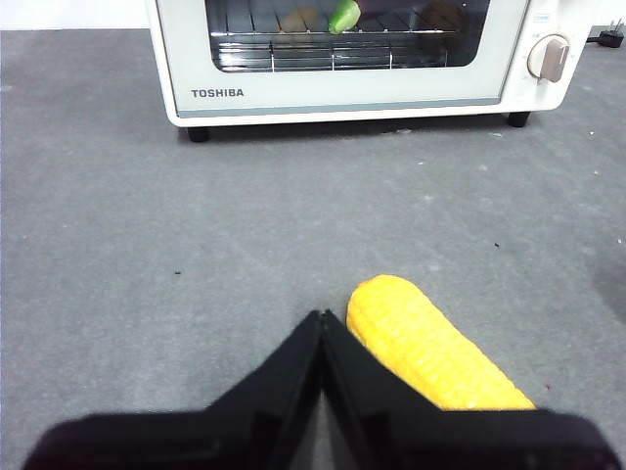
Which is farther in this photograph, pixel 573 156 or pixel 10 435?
pixel 573 156

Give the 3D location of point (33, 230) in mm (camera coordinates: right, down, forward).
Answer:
(-199, -4, 310)

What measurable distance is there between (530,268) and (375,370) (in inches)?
9.61

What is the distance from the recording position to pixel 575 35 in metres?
0.38

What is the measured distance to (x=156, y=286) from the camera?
275mm

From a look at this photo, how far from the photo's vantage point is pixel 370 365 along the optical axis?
0.310ft

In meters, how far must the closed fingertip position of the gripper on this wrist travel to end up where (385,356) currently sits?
0.09

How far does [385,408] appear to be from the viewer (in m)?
0.08

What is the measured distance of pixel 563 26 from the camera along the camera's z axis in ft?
1.22

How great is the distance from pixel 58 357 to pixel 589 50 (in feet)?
2.52

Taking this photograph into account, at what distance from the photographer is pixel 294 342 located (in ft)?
0.35

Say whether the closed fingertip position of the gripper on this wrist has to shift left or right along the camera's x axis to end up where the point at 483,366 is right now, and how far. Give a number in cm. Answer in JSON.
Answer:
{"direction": "right", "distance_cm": 6.8}

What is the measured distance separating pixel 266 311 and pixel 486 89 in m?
0.29

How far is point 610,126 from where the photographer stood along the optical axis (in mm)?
467

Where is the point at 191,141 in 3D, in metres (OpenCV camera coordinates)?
(-0.120, -0.087, 0.411)

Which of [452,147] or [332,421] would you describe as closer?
[332,421]

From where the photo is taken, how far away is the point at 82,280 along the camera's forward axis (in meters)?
0.28

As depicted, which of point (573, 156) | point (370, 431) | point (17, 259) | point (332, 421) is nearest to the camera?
point (370, 431)

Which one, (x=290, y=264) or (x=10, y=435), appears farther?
(x=290, y=264)

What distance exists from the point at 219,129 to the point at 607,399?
368 millimetres

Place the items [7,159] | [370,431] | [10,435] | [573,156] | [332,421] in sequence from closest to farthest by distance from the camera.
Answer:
[370,431], [332,421], [10,435], [7,159], [573,156]

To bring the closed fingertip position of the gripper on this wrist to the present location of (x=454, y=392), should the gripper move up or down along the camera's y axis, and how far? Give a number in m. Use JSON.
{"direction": "down", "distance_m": 0.033}

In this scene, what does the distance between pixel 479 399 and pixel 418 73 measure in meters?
0.30

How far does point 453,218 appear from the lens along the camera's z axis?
33.6cm

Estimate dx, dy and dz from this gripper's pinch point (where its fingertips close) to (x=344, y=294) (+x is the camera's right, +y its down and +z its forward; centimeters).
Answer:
(1.4, 0.7, 15.2)

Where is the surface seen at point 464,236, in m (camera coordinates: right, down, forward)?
(0.104, 0.001, 0.322)

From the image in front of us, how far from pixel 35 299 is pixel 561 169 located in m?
0.42
